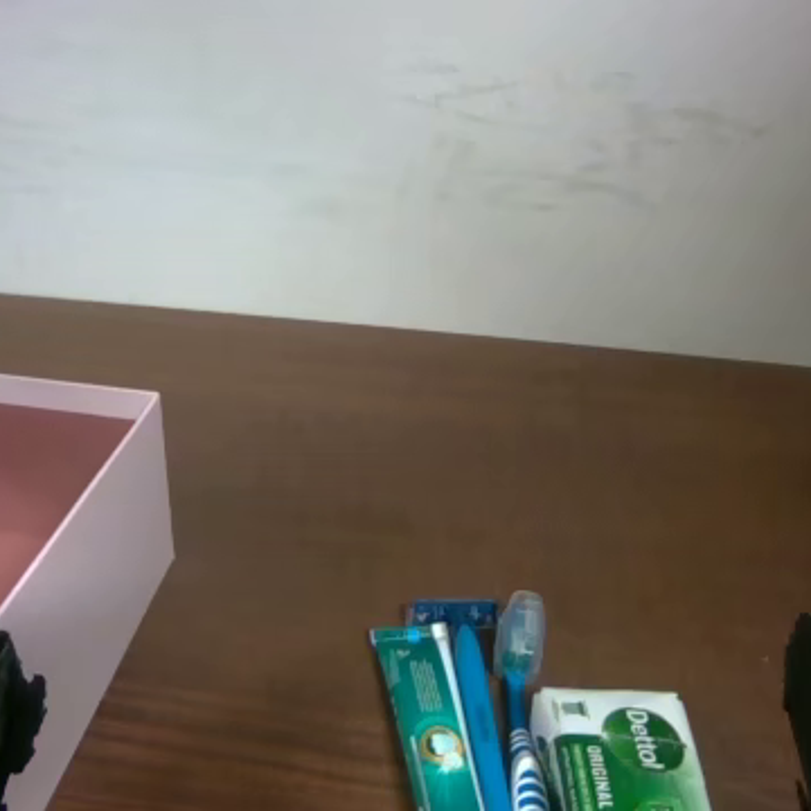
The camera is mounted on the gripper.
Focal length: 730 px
Tapping the green Dettol soap pack on its right side as the camera sees it: will that move the green Dettol soap pack away from the toothpaste tube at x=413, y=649? -> no
If you packed items into a bag while scanning the picture left to right, would the toothpaste tube go in after the green Dettol soap pack? -> no
